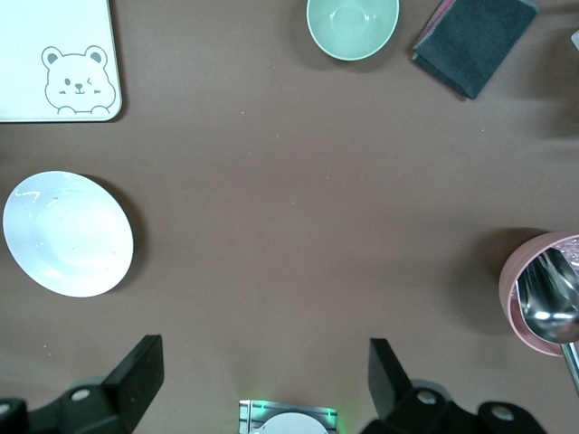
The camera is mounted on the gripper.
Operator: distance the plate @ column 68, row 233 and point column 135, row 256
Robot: about 12.2 cm
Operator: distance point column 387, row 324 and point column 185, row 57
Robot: about 56.3 cm
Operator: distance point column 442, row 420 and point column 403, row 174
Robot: about 50.0 cm
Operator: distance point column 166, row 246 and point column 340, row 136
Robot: about 35.4 cm
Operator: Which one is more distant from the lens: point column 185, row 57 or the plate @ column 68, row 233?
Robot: the plate @ column 68, row 233
